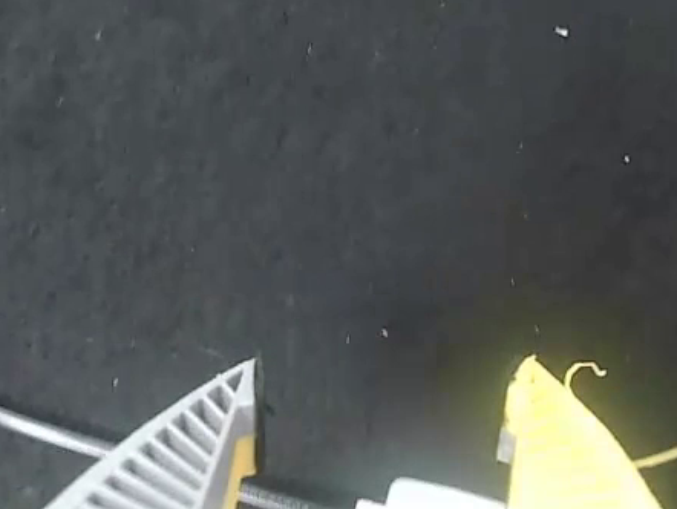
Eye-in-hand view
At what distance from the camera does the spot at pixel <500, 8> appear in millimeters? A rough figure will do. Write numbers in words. Two hundred eight millimetres.
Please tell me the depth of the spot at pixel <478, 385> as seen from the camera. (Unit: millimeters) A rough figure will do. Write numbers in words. One hundred eighty-nine millimetres.
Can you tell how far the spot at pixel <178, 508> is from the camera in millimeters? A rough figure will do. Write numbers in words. Eighty-eight millimetres.
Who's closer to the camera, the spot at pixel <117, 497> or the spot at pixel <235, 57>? The spot at pixel <117, 497>.
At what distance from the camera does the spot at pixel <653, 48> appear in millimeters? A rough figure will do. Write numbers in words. Two hundred eight millimetres.
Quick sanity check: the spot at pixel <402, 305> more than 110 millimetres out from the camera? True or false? True.
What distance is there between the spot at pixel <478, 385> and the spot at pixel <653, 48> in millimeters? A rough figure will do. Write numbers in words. One hundred eleven millimetres.
